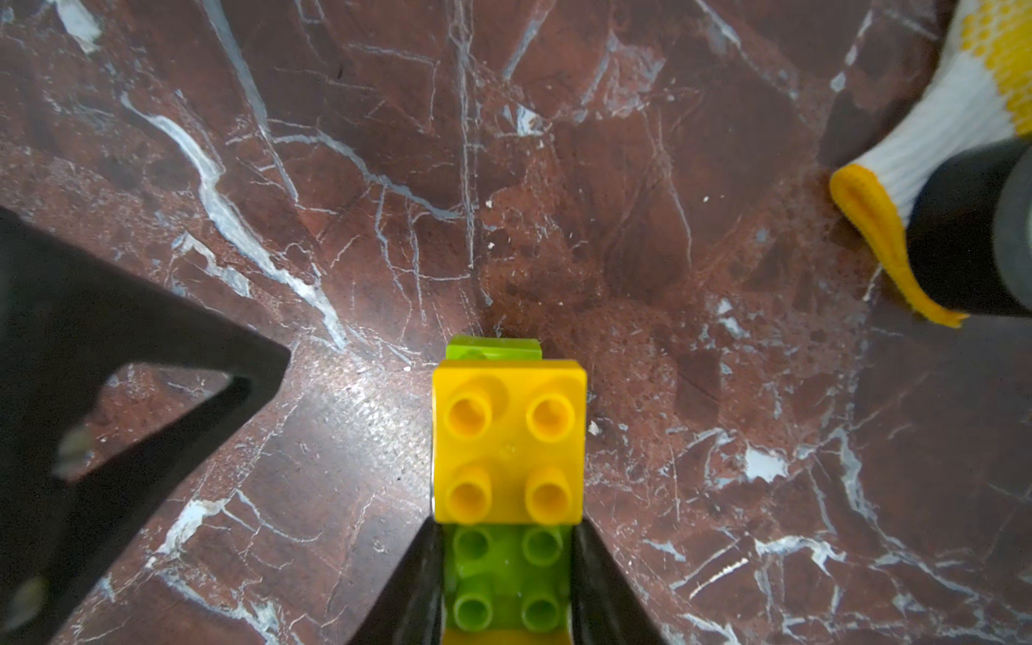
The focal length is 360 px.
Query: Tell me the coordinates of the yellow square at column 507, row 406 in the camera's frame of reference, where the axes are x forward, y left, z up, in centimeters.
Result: [7.5, 0.0, -1.6]
